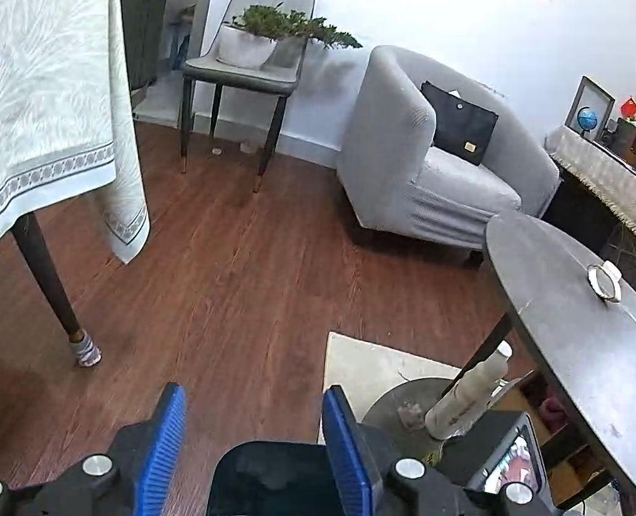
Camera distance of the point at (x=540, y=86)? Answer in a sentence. That's 1.51 m.
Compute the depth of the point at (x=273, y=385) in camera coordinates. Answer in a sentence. The depth is 0.78 m.
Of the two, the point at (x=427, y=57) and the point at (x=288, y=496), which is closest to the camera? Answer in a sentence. The point at (x=288, y=496) is closer.
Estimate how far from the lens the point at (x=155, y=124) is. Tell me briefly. 1.76 m or so.
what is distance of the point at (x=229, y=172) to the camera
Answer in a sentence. It's about 1.51 m away.
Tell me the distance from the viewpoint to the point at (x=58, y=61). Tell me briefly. 0.28 m, roughly.
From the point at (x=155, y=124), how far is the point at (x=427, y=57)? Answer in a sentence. It comes to 1.35 m.
